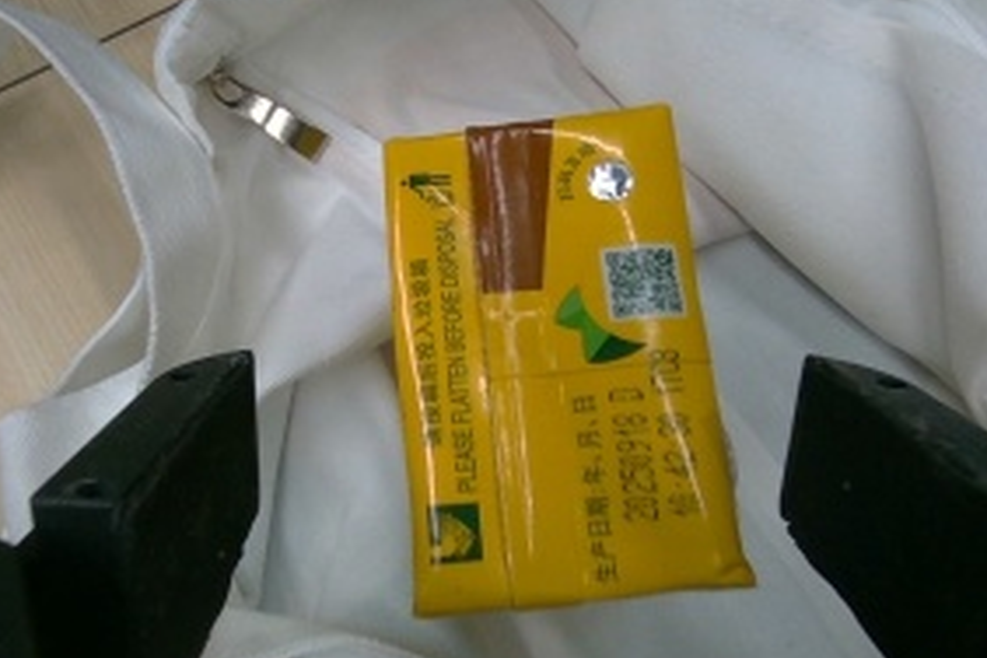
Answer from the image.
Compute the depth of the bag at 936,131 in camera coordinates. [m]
About 0.171m.
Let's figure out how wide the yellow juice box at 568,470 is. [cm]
About 3.8cm.
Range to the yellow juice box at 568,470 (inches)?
About 3.6in.
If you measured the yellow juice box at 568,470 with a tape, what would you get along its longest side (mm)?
About 61mm.
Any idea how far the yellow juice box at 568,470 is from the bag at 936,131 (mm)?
About 140mm.
